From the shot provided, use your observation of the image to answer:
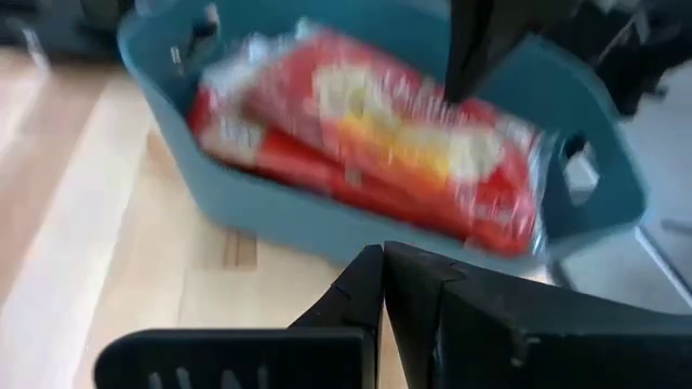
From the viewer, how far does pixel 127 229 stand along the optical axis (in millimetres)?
228

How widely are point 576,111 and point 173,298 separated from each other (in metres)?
0.29

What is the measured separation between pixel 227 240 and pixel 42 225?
0.12m

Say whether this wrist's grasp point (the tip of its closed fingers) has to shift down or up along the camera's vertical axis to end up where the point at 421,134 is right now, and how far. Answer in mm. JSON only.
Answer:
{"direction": "up", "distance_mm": 58}

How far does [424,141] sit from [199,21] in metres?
0.16

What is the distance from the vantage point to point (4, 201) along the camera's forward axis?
22.2cm

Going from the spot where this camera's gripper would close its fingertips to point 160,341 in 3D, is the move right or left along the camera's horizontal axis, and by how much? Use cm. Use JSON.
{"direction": "left", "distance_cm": 2.9}

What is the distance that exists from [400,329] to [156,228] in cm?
20.5

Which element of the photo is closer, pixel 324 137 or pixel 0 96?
pixel 324 137

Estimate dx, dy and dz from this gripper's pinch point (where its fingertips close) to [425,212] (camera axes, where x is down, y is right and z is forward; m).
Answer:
(-0.011, 0.034, 0.093)

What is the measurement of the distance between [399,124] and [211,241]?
0.14 m

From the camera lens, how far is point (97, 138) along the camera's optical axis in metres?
0.27

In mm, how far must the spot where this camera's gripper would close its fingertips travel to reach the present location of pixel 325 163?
105

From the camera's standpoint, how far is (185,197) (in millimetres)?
252

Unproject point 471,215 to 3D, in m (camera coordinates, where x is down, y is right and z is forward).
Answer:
(0.010, 0.070, 0.199)

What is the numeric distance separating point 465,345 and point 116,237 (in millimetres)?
243

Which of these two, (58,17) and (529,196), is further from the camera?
(58,17)

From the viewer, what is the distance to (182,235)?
0.753 feet

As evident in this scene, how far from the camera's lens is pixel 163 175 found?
262 millimetres

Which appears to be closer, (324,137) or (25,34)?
(324,137)

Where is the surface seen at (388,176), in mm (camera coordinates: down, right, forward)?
(-13, 22, 200)

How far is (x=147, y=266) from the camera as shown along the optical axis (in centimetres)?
21.4

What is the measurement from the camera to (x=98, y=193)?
24.2cm

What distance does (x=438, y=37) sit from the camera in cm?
25.9

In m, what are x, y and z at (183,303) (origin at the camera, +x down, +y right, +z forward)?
(0.061, -0.097, 0.203)
